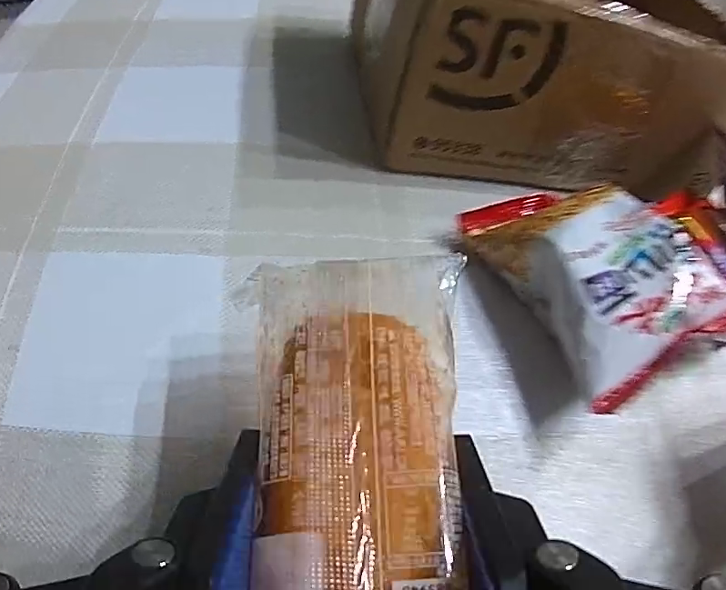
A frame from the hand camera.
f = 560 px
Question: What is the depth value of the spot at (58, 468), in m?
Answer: around 0.18 meters

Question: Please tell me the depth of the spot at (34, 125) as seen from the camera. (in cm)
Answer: around 30 centimeters

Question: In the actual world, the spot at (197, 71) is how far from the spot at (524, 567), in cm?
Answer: around 37 centimeters

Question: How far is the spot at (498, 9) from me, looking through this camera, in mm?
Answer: around 236 millimeters

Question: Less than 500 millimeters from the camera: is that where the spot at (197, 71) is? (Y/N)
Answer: Y

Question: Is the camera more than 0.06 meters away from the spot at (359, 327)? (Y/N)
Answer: Y

